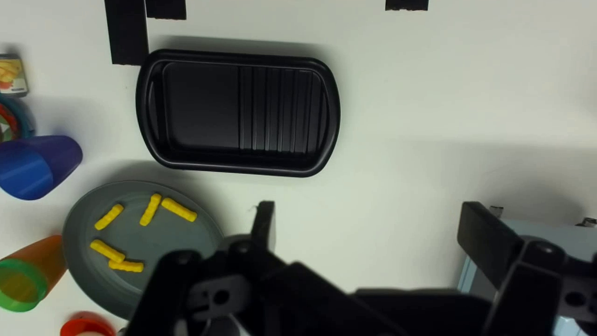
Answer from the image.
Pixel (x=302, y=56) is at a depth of 43 centimeters.
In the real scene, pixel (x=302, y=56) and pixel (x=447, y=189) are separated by 27 centimeters, point to point.
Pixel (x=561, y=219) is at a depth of 49 centimeters.
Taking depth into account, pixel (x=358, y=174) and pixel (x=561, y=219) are 30 centimeters apart.
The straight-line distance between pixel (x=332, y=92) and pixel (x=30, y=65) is 40 centimeters.
